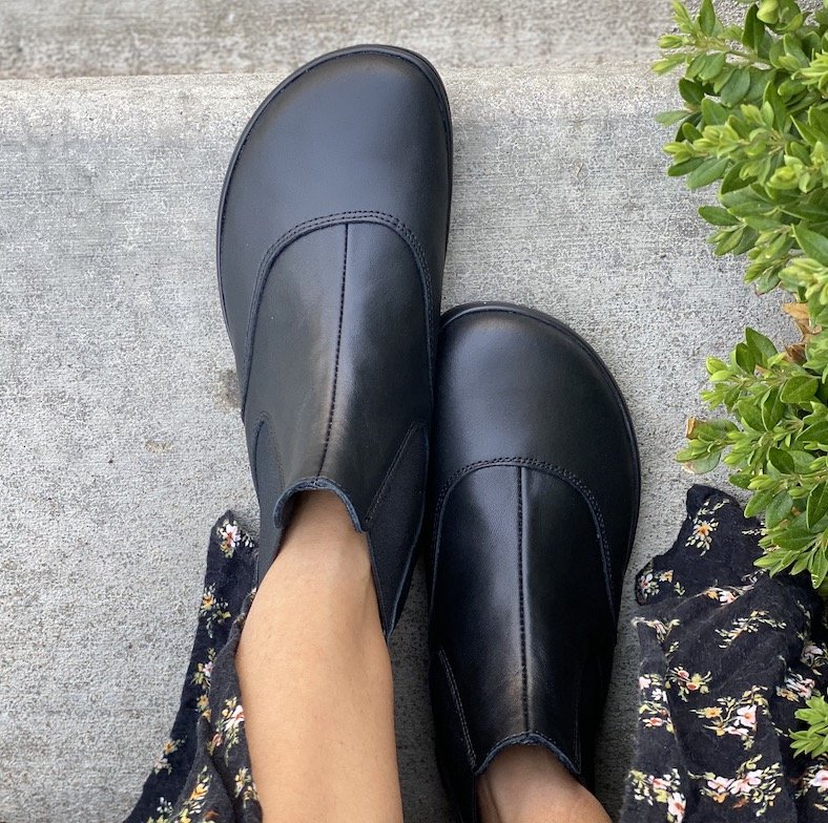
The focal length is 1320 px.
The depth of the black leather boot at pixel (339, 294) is 56 cm.
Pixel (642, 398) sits 58 cm from the camera.
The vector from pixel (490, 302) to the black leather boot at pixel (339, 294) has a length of 7 cm.
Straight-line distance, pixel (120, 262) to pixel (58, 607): 16 cm.
